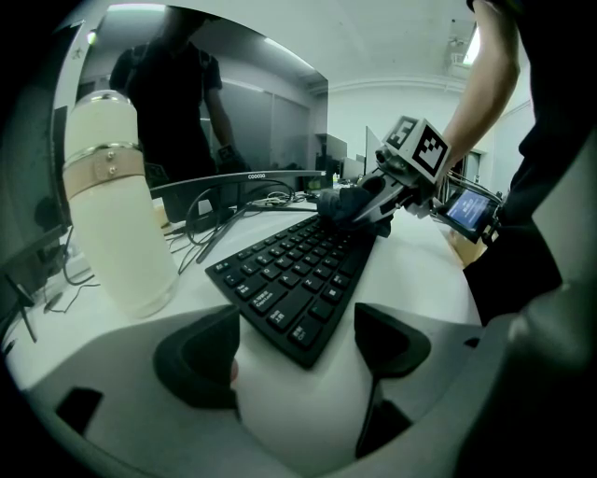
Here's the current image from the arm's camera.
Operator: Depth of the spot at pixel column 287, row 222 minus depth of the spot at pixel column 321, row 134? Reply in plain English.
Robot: -93 mm.
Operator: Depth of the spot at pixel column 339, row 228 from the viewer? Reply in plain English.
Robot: Roughly 232 mm from the viewpoint.
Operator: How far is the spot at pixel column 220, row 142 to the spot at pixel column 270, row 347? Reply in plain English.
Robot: Best guess: 304 mm.
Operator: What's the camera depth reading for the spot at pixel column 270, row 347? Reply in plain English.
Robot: 91 mm or so.
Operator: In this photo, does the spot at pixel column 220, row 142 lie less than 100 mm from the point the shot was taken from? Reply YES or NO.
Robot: NO.
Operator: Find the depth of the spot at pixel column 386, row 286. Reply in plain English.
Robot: Depth: 148 mm.
